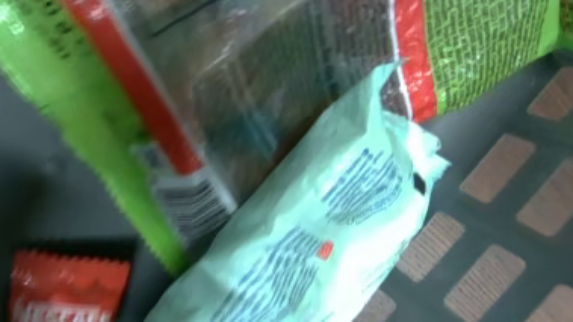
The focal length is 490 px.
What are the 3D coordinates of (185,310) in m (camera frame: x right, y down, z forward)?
(-0.028, 0.041, 0.131)

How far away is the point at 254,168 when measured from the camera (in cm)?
14.6

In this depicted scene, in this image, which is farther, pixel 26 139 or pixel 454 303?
pixel 454 303

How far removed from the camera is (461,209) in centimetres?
18.1

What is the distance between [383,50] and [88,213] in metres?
0.10

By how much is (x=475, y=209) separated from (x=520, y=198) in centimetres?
1.4

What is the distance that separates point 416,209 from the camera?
0.493ft

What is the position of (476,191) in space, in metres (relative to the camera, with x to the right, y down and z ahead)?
(0.066, 0.011, 0.182)

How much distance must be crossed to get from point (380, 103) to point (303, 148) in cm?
3.0

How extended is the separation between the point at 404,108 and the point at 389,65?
16 millimetres

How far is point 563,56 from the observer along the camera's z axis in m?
0.19

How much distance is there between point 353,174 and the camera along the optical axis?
135mm

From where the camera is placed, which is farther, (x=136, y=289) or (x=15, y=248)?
(x=136, y=289)

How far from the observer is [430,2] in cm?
14.6

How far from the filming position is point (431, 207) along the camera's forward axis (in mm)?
188

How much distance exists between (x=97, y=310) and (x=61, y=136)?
2.20 inches

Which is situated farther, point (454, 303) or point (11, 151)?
point (454, 303)

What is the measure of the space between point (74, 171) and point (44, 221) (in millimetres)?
18

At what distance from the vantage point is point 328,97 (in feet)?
0.48

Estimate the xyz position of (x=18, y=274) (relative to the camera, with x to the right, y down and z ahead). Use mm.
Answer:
(-80, 34, 135)

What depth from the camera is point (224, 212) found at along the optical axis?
14.7cm
